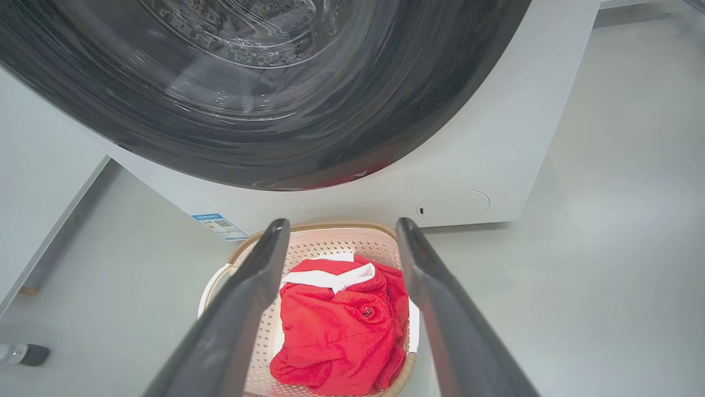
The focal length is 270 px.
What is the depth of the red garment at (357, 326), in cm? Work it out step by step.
Actual size ≈ 17.4 cm
Edge pixels: (281, 316), (404, 333)
Size in the image = √((404 − 281)² + (333 − 316)²) = 124 px
Distance from the camera = focal length × actual size / size in the image = 270 × 17.4 / 124 = 37.9 cm
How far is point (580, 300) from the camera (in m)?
0.387
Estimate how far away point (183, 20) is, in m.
0.288
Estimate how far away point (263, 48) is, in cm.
30.0
